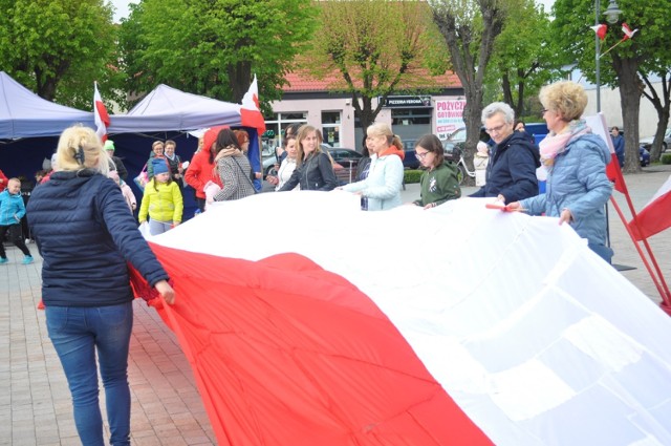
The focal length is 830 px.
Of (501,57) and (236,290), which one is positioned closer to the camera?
(236,290)

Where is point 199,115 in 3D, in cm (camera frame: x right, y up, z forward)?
(-285, 224, 1734)

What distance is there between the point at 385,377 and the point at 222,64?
1243 inches

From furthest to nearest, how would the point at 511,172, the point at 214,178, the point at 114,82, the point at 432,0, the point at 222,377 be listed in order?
the point at 114,82 → the point at 432,0 → the point at 214,178 → the point at 511,172 → the point at 222,377

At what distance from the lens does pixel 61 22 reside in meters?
34.6

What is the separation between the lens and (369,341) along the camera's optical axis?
374 centimetres

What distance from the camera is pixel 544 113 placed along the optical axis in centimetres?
545

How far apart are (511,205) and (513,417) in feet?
5.86

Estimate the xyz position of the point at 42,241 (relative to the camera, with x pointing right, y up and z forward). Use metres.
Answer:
(-1.58, -0.10, 4.45)

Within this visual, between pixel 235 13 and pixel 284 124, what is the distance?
62.4 ft

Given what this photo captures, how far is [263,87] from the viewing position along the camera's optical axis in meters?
39.9

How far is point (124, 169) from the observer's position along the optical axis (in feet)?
54.4

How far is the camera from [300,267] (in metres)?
4.75

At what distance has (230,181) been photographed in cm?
877

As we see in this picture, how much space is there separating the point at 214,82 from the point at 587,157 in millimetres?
35881

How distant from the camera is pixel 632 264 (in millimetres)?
10992

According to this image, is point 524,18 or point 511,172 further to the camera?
point 524,18

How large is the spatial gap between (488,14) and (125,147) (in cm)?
1365

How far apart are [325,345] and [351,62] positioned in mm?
38654

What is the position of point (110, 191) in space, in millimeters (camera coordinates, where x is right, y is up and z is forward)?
(-1182, 165, 4348)

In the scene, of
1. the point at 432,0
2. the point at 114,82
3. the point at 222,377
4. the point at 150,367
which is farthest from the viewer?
the point at 114,82

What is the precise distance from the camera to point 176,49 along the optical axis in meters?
35.2
